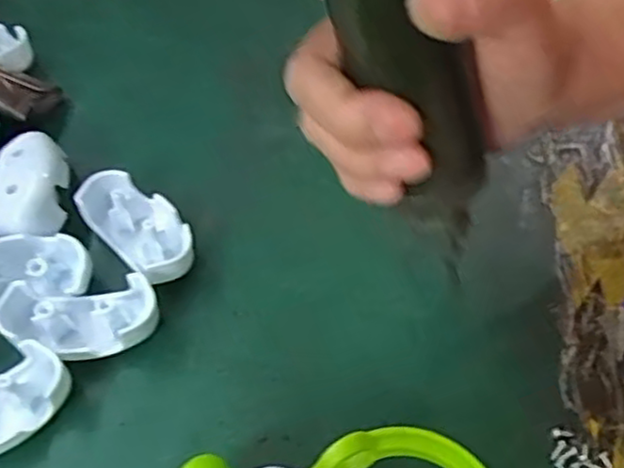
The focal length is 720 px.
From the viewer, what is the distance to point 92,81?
42.8 cm

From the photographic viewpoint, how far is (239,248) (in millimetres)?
363

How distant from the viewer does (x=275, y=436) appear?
0.998 feet

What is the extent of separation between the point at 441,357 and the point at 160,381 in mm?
126

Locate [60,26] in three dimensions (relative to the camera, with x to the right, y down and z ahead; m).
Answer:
(-0.154, -0.127, 0.446)

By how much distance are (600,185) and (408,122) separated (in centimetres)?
20.3

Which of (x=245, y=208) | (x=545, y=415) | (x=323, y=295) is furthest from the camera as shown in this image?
(x=245, y=208)

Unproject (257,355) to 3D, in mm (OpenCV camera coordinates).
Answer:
(-25, 55, 326)

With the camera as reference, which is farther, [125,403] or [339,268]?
[339,268]

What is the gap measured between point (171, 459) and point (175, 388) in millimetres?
31

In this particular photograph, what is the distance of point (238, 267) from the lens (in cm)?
35.4

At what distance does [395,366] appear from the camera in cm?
32.0

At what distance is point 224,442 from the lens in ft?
0.997

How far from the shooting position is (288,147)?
1.304 ft

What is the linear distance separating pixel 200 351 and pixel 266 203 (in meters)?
0.091

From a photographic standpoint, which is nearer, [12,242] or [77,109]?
[12,242]

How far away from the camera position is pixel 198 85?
419 mm

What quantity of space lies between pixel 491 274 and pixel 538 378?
2.17 inches

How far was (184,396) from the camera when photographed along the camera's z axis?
1.037ft

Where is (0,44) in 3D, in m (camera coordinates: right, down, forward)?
(-0.177, -0.107, 0.414)

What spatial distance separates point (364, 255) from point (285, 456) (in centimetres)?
10.7

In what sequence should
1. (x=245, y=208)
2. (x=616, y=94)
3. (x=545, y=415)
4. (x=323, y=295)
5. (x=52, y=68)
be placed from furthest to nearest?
(x=52, y=68), (x=245, y=208), (x=323, y=295), (x=545, y=415), (x=616, y=94)

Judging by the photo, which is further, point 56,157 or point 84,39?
point 84,39
